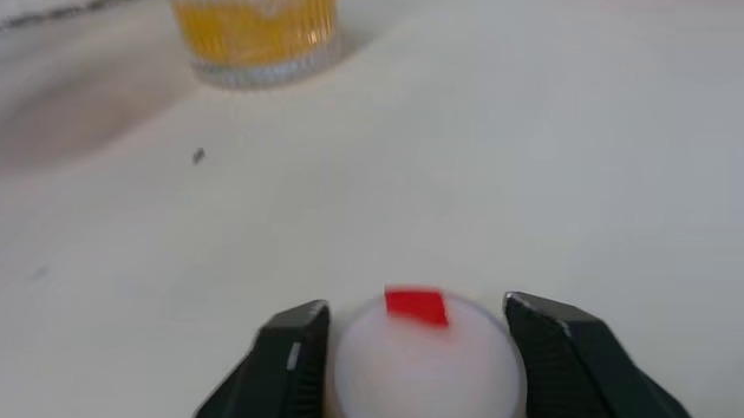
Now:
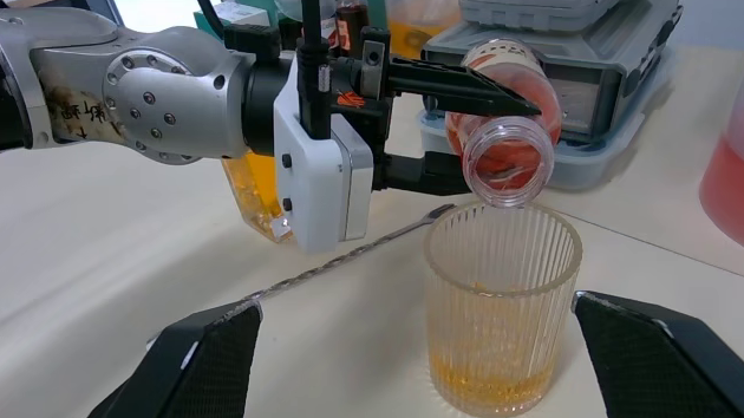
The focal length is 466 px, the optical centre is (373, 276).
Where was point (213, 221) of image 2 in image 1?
out of view
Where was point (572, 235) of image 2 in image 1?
out of view
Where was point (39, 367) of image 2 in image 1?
out of view
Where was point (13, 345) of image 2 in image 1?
out of view
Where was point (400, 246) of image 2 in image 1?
out of view
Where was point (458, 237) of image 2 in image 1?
out of view
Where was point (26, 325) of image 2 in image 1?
out of view
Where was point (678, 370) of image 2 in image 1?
on the gripper
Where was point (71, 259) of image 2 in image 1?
out of view
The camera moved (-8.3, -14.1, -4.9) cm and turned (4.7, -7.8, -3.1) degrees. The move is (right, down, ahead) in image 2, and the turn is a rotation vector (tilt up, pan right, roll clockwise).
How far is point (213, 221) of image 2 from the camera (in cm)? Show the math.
In image 1: out of view, so can't triangulate
Estimated depth ≈ 39.8 cm
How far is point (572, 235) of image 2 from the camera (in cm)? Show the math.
In image 1: out of view, so can't triangulate
Estimated depth ≈ 20.6 cm
